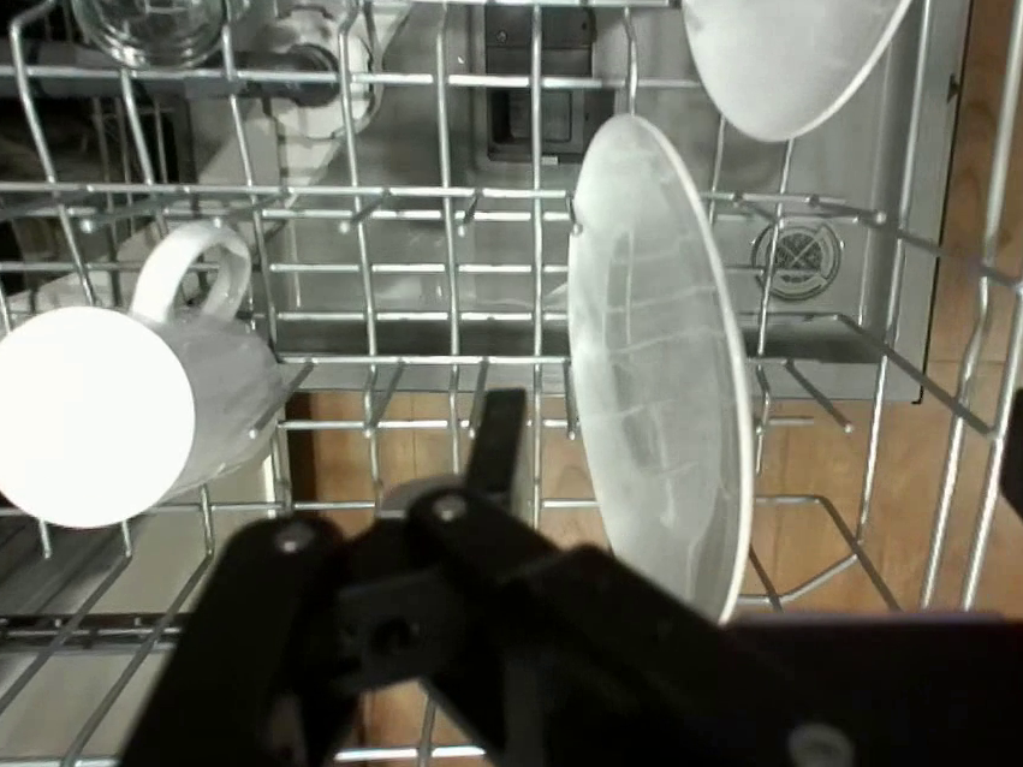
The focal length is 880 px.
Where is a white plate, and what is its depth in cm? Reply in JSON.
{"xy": [658, 354], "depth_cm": 33.8}
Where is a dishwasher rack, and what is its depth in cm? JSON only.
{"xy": [43, 254], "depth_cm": 42.8}
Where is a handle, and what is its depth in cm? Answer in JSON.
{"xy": [194, 239], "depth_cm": 34.5}
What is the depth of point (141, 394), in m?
0.325
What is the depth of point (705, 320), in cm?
27.8
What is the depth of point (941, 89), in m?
0.774
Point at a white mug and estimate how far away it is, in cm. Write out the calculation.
Location: (124, 398)
Opposite edges: (90, 307), (184, 491)
Size in pixels = √((184 - 90)² + (491 - 307)²) = 207 px
Actual size ≈ 7.6 cm
Distance from the camera = focal length × actual size / size in pixels = 880 × 7.6 / 207 = 32.3 cm
